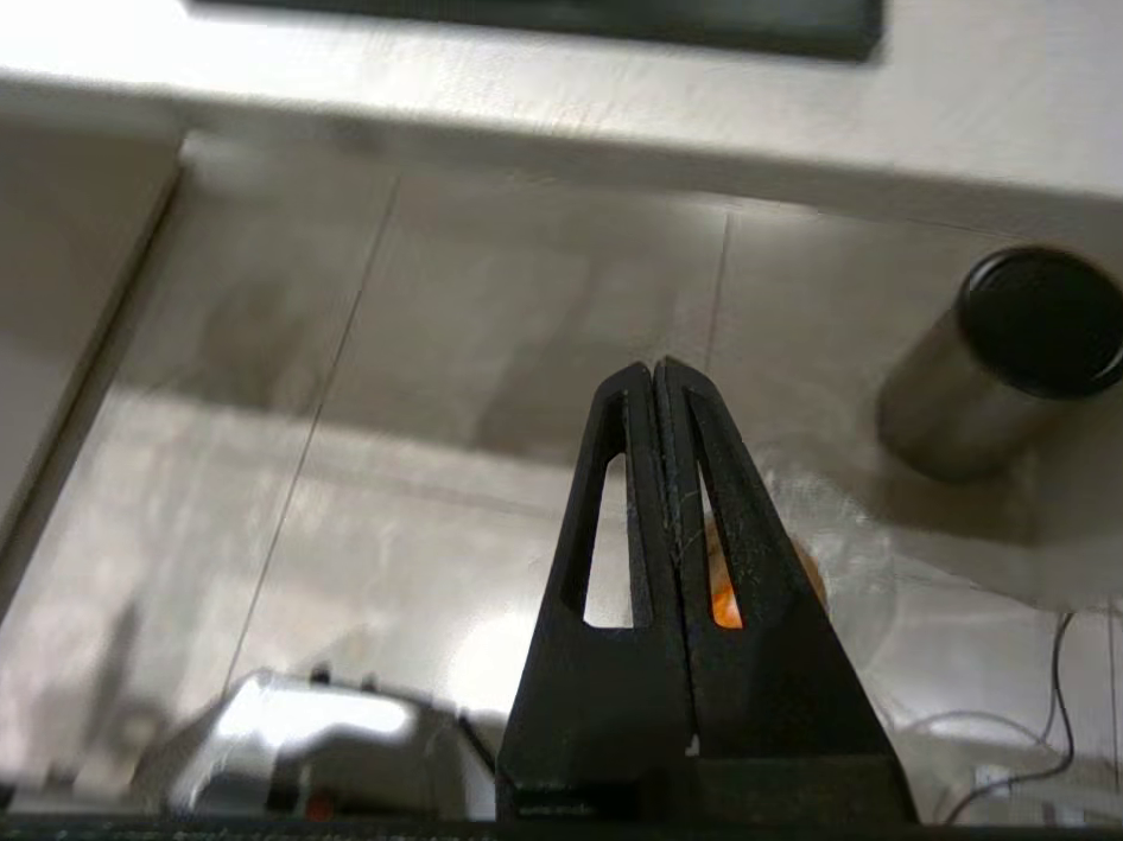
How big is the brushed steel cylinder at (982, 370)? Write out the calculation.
Physical size ≈ 37.0 cm
Edge pixels: (880, 443), (1111, 279)
Apparent size = √((1111 − 880)² + (443 − 279)²) = 283 px
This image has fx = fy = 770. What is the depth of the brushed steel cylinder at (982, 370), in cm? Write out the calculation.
Distance from the camera = focal length × physical size / apparent size = 770 × 37.0 / 283 = 100.7 cm
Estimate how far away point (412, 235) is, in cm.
135.6
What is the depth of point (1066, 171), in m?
0.338
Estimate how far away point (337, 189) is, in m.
1.403
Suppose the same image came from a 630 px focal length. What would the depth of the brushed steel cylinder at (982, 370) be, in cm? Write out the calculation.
Distance from the camera = focal length × physical size / apparent size = 630 × 37.0 / 283 = 82.4 cm
